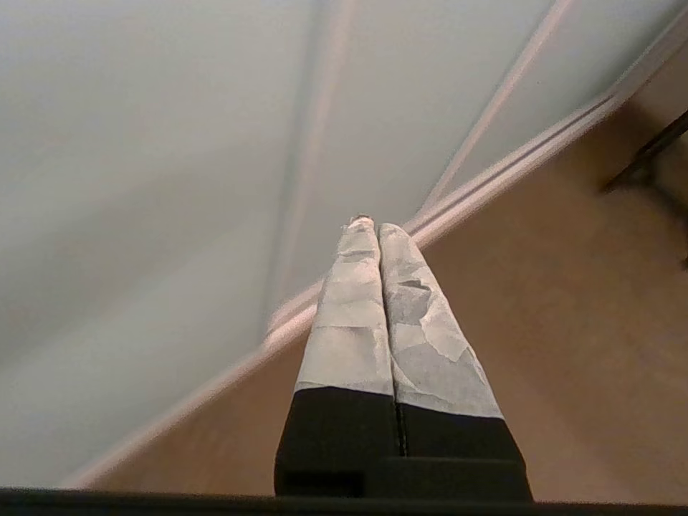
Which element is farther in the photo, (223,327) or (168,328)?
(223,327)

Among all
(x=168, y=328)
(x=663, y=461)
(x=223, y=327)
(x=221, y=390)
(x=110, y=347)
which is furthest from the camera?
(x=663, y=461)

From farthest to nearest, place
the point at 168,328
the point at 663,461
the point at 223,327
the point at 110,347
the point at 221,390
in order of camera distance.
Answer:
the point at 663,461
the point at 221,390
the point at 223,327
the point at 168,328
the point at 110,347

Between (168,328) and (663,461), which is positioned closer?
(168,328)

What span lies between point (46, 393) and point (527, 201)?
3.995ft

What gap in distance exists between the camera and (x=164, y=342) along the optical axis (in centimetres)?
51.8

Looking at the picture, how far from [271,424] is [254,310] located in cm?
32.6

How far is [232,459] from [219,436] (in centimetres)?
4.7

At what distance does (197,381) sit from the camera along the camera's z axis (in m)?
0.693

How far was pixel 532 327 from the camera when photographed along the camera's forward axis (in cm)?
110.2

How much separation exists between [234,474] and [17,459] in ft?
1.332

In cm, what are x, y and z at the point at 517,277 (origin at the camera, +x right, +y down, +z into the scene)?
(43.3, 4.9, 116.3)

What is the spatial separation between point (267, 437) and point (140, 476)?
22.3 cm

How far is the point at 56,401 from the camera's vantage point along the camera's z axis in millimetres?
446

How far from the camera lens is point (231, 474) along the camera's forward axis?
0.806 meters

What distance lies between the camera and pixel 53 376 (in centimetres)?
41.0

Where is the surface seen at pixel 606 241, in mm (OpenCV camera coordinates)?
(713, -44, 1267)

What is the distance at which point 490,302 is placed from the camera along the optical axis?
1.124 m

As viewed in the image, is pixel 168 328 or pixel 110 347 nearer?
pixel 110 347

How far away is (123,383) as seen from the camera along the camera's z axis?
0.519 m

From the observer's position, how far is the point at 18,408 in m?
0.405

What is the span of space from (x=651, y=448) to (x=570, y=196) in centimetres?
67.8

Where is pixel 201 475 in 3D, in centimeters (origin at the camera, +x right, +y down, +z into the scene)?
(-25.0, 38.0, 79.4)
